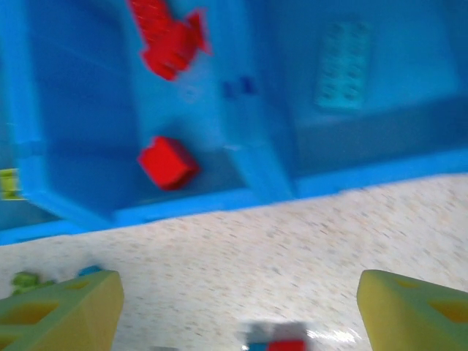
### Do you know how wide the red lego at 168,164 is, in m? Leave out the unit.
0.048

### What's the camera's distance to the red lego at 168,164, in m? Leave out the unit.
0.250

